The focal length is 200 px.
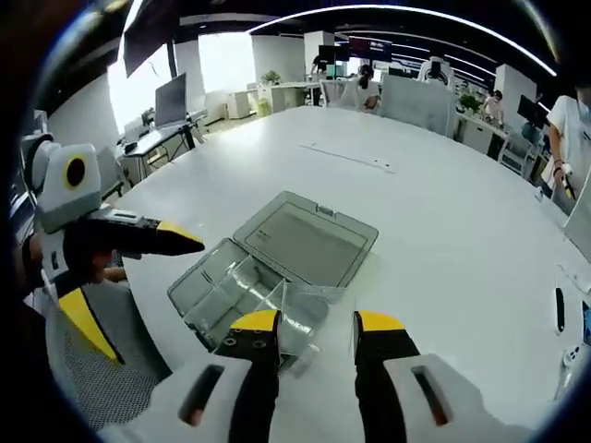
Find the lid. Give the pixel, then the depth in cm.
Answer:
[305,240], 25.6 cm

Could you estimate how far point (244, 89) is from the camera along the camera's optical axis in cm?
395.3

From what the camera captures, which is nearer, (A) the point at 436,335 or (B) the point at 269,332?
(B) the point at 269,332

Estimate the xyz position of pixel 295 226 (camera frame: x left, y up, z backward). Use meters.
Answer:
(0.020, -0.003, -0.274)

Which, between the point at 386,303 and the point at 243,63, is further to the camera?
the point at 243,63

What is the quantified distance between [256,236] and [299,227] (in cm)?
6.2

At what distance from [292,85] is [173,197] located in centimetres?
374.7

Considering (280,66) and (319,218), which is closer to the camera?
(319,218)

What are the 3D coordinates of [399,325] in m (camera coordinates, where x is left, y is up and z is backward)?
(-0.044, -0.049, -0.079)

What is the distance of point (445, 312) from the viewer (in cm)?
19.4

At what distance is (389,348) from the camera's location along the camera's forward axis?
6.3cm

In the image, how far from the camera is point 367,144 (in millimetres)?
576

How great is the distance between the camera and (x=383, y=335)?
0.239ft

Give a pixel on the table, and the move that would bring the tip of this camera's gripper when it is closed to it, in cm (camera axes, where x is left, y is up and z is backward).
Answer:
(443, 212), offset (-26.4, 8.0, -20.6)

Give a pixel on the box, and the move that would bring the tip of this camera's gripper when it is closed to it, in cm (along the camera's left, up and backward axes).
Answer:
(231, 295), offset (10.7, -3.1, -8.4)

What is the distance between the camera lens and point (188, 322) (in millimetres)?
157

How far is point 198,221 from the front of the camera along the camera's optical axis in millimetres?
340

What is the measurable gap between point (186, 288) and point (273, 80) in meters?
4.68

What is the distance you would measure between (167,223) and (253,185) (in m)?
0.29

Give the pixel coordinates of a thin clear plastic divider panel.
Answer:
[282,314]

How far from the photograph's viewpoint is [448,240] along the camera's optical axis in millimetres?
282
